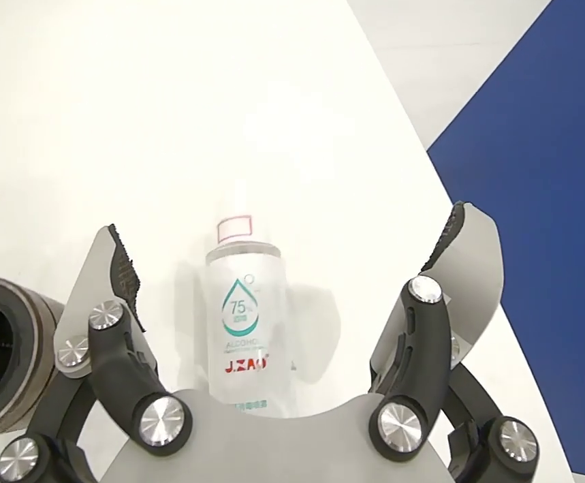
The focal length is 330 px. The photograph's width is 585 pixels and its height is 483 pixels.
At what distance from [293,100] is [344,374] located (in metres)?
0.194

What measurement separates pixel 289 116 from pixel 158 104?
9.6cm

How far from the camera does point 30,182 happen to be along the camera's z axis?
197 mm

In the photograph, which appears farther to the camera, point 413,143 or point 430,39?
point 430,39

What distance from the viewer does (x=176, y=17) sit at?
0.852ft

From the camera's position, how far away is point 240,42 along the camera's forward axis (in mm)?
260

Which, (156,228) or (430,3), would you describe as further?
(430,3)

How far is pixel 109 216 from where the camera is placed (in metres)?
0.198

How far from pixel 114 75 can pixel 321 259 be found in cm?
20.4

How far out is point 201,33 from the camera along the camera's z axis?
25.8 cm

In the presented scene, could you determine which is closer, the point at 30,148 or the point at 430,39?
the point at 30,148

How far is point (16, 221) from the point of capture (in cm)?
18.9

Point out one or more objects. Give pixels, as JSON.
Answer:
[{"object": "small clear bottle", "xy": [246, 322]}]

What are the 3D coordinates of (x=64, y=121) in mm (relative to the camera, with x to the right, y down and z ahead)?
(-159, -81, 214)

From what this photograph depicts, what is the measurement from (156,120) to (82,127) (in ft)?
0.158

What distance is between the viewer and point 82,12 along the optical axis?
248 mm

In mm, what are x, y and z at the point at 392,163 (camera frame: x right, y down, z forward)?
(72, -57, 241)

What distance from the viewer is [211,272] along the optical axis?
16.3 centimetres
